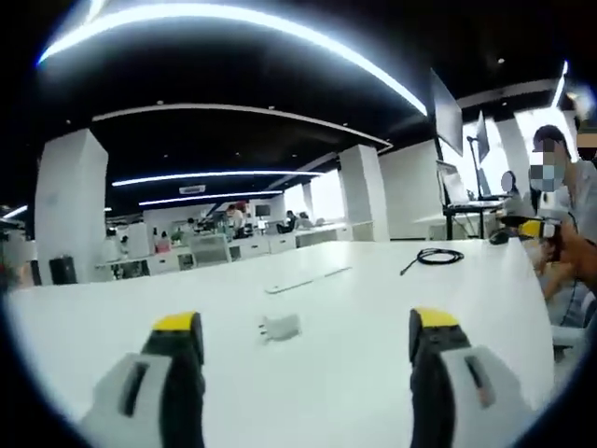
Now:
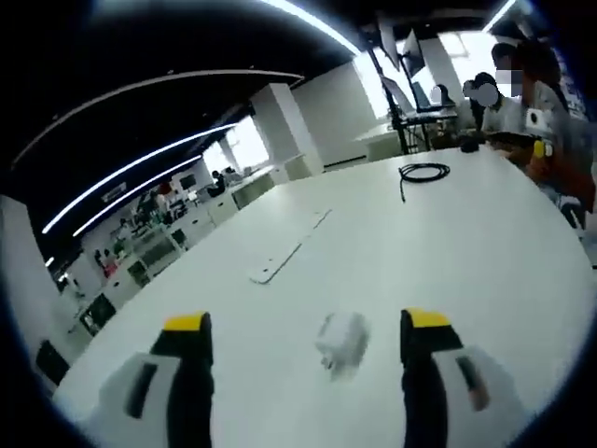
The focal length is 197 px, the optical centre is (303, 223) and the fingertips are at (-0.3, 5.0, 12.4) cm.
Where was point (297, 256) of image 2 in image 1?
[302, 286]
